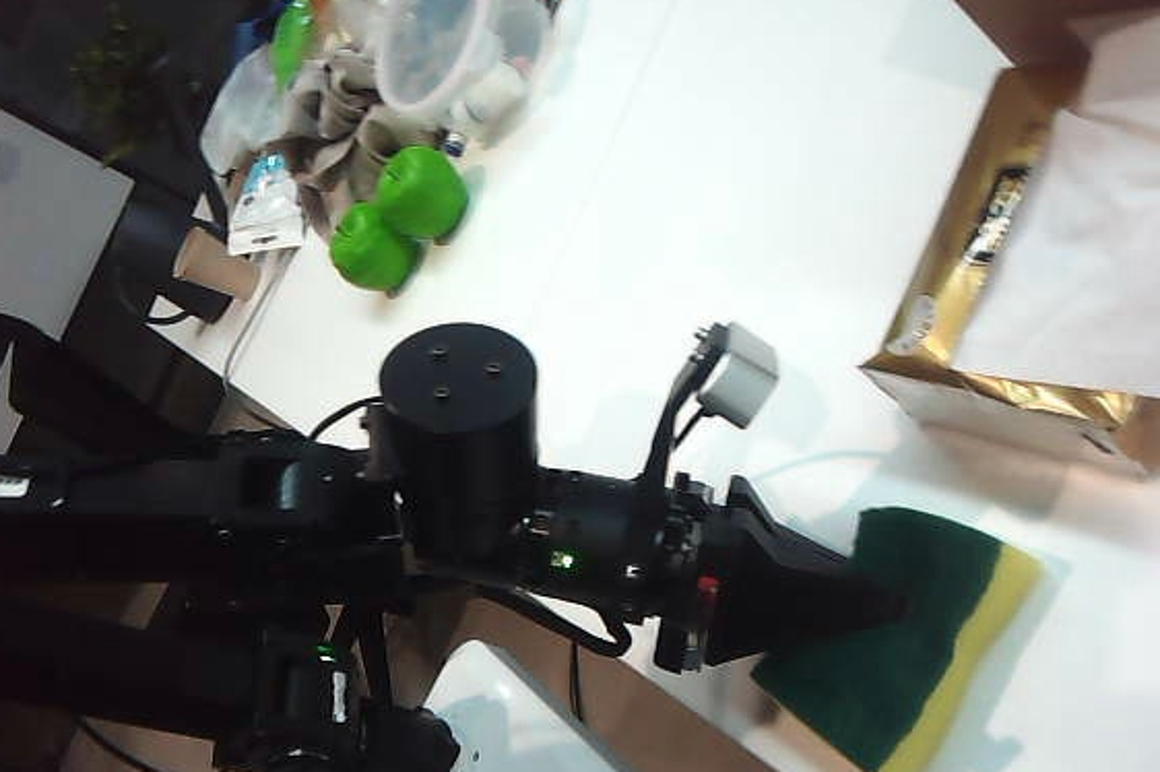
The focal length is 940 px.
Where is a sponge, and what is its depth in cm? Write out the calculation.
Pixel: (878, 692)
Opposite edges: (826, 739), (967, 528)
Span in the image = √((967 - 826)² + (739 - 528)²) = 254 px
Real span ≈ 9.7 cm
Distance = focal length × real span / span in the image = 940 × 9.7 / 254 = 35.9 cm
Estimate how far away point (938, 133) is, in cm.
46.6
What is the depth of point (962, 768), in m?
0.355
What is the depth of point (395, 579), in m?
0.390
